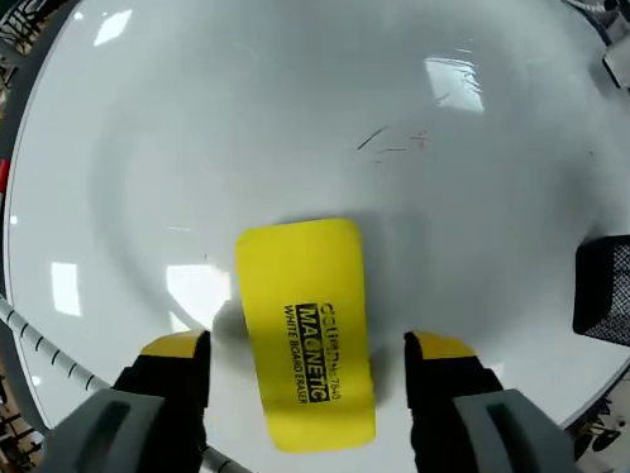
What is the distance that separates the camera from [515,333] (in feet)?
0.413

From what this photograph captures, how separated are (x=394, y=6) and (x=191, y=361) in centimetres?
24.0

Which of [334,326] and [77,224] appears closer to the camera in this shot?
[334,326]

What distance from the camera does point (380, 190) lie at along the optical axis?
13.0 cm

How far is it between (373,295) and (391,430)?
89 mm

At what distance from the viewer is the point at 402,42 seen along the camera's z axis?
0.440 ft

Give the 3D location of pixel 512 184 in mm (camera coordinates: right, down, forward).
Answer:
(124, -30, 130)

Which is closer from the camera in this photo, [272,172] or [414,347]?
[414,347]

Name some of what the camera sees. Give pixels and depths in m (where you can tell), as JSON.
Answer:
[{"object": "whiteboard", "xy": [275, 76], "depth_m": 0.133}, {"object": "yellow eraser", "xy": [309, 328], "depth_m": 0.100}, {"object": "black mesh cup", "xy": [619, 286]}]

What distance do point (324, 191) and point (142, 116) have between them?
12.6cm

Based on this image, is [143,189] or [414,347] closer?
[414,347]

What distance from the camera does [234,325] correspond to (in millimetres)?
126

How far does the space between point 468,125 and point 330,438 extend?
0.183m

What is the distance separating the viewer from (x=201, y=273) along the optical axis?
0.418ft

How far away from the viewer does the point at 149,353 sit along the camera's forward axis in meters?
0.074

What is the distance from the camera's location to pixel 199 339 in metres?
0.088

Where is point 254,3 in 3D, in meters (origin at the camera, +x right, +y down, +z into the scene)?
(-0.043, -0.170, 0.136)

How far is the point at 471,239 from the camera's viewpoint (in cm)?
12.9
